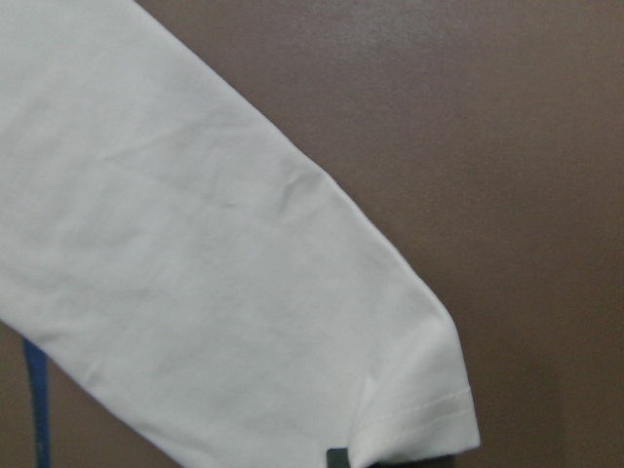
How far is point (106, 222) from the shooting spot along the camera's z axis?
180mm

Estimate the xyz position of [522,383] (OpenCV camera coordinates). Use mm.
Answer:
(77, 56, 166)

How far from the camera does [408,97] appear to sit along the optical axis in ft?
0.56

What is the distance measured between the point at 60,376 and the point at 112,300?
0.123ft

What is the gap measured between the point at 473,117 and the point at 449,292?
0.218 ft

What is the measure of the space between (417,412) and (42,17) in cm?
20.9

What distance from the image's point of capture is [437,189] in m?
0.17

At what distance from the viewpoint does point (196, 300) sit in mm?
176

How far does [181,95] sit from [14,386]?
13.6 centimetres

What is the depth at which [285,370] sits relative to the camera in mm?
172

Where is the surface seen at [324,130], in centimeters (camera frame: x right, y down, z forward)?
(0.4, -4.0, 17.4)

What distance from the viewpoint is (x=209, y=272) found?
17.6 cm

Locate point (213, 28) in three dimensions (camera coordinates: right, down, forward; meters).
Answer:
(-0.040, -0.081, 0.178)

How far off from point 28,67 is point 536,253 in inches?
8.43

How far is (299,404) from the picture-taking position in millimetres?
171

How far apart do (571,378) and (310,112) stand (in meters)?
0.14

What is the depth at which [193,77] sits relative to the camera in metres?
0.18

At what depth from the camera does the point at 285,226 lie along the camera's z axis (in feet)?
0.57
